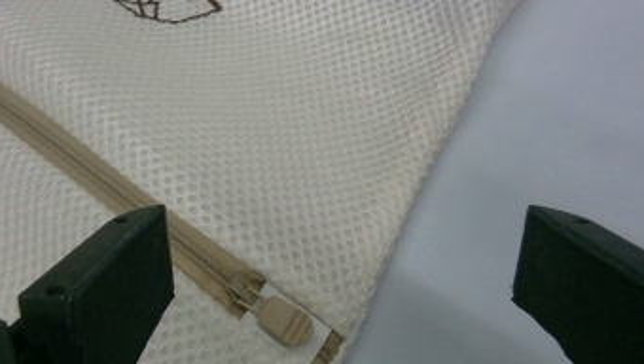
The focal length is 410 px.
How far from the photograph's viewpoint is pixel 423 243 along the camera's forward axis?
14.0 centimetres

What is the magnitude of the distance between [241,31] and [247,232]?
0.094m

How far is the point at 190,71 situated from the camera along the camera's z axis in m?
0.169

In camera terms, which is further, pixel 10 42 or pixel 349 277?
pixel 10 42

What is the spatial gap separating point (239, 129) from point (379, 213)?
0.201 ft

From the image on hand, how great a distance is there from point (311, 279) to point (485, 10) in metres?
0.127

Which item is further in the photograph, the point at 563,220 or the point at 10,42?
the point at 10,42

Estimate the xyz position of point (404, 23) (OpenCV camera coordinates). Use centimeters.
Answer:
(3.5, -6.6, 17.6)

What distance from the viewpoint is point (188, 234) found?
13.4 centimetres

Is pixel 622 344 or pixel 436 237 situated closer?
pixel 622 344

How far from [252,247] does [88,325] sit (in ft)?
0.243

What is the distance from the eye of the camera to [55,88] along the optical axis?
0.523ft

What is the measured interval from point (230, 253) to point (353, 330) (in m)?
0.046

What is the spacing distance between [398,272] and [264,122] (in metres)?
0.074

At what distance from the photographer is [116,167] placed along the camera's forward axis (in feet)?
0.477

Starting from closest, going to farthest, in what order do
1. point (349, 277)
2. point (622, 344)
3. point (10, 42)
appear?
point (622, 344) < point (349, 277) < point (10, 42)

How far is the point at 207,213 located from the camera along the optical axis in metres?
0.138

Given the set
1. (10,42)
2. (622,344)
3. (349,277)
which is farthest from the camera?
(10,42)

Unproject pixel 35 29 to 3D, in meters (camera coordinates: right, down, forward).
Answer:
(-0.124, -0.066, 0.175)

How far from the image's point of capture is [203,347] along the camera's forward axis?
0.121 metres

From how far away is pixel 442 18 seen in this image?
0.566ft

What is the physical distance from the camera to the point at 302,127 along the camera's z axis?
0.158 meters

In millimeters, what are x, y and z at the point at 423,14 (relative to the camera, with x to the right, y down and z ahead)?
(42, -70, 176)
